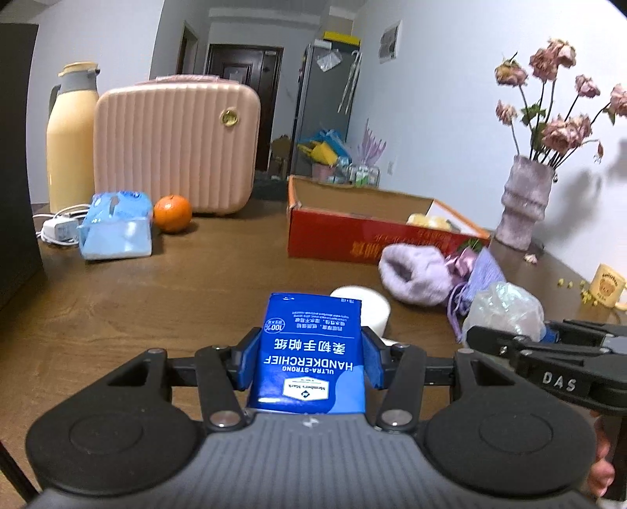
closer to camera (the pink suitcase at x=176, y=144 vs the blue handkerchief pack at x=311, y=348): The blue handkerchief pack.
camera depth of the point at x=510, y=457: 38 millimetres.
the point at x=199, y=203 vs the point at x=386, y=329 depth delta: 184 millimetres.
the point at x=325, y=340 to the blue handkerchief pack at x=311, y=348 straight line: 8 millimetres.
